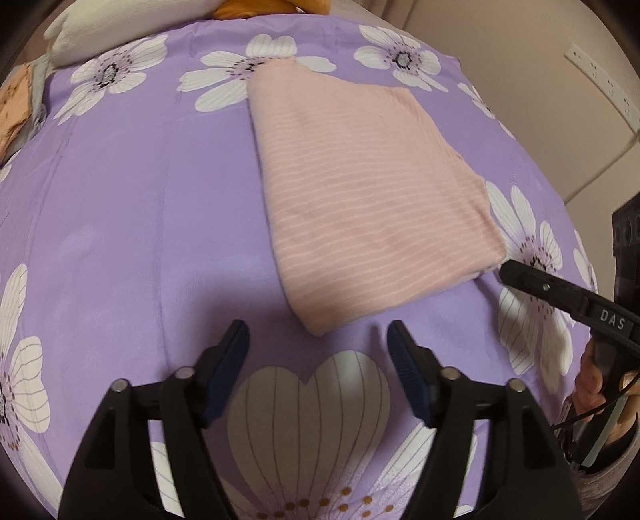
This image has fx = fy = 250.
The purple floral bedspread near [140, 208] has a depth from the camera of 14.0 centimeters.
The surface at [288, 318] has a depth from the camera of 13.2 centimeters.
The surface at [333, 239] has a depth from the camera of 13.7 centimeters.
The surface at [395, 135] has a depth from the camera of 17.7 centimeters.
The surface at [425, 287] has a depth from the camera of 13.6 centimeters.
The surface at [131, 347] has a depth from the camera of 9.9 centimeters.
